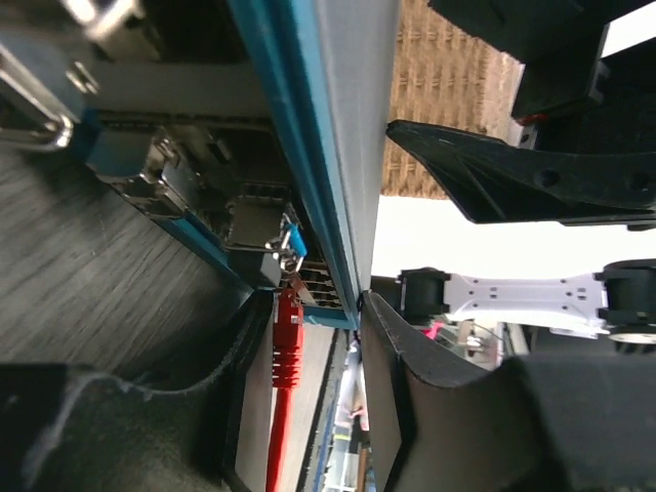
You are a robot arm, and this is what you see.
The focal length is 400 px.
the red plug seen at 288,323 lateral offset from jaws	left by 10 millimetres
